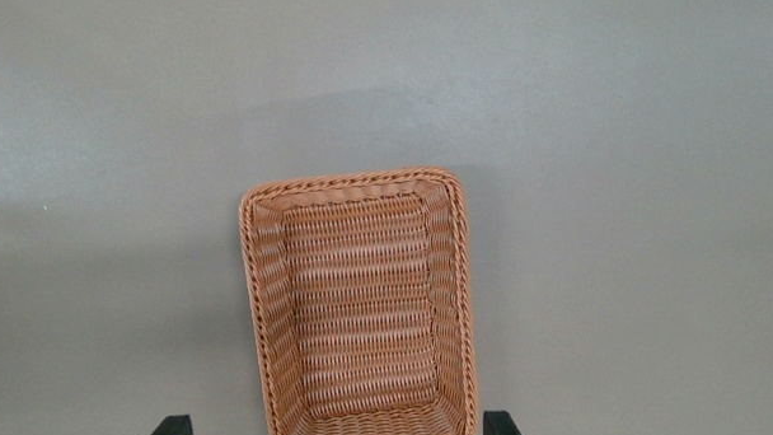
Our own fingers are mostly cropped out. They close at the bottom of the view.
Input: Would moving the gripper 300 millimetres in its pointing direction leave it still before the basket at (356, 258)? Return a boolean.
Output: true
